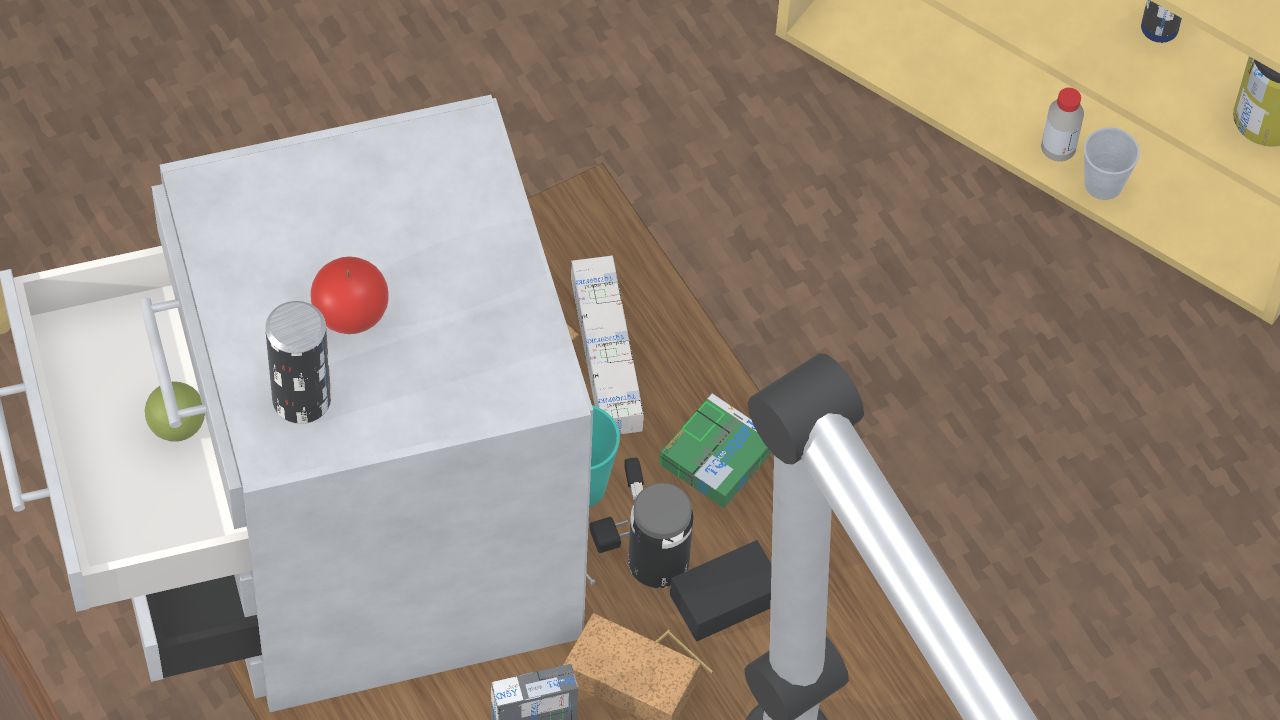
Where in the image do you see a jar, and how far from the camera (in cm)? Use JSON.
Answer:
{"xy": [660, 534], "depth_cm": 388.7}

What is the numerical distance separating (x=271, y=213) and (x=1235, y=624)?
1686mm

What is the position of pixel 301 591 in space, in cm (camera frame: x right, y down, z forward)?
(-31.8, 21.8, 370.2)

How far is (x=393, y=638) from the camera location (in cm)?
384.0

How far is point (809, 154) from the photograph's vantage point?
5204 millimetres

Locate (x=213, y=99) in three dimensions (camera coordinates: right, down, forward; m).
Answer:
(-0.565, -0.345, 5.218)

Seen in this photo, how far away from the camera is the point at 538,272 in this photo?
3.638m

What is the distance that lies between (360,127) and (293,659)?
0.526 metres

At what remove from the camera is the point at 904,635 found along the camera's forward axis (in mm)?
3970

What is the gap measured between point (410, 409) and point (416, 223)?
19.9 centimetres

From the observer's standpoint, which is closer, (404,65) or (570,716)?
(570,716)

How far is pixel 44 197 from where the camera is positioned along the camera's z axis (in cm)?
513.2

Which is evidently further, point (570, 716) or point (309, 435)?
point (570, 716)

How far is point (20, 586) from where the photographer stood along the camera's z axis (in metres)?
4.845

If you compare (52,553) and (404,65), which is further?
(404,65)

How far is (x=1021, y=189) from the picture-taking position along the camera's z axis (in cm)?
518.6

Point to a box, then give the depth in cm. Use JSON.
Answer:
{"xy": [715, 451], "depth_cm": 403.9}

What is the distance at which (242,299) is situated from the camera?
3.613m

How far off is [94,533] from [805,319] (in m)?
1.582
